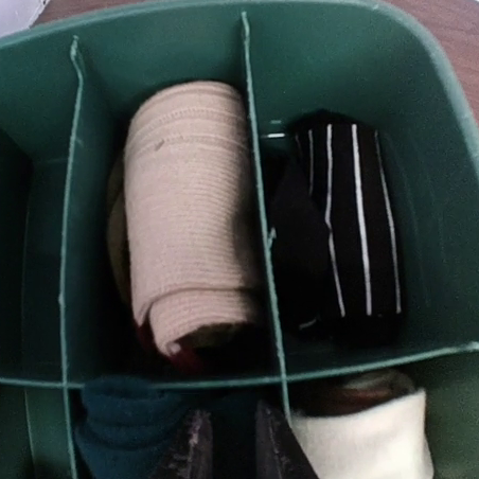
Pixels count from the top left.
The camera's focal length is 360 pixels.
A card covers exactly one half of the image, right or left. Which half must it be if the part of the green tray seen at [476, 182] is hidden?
Right
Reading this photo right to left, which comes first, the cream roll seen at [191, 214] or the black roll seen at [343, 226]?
The black roll
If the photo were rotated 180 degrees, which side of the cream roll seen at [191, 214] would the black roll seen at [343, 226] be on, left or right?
Left
